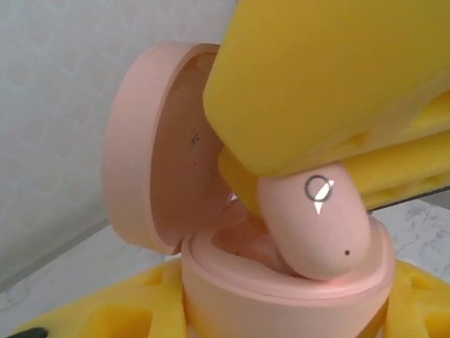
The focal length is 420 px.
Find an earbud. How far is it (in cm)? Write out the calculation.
Position in the image: (313, 209)
Endpoints: (272, 238), (362, 202)
Apparent size = sqrt((362 - 272)^2 + (238 - 202)^2) = 97 px
Physical size ≈ 1.4 cm
Depth = focal length * physical size / apparent size = 420 * 1.4 / 97 = 6.1 cm
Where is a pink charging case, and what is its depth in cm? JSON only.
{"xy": [277, 323], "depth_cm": 6.2}
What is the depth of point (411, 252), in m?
0.56
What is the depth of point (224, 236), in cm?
7.7
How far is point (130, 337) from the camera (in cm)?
6.9
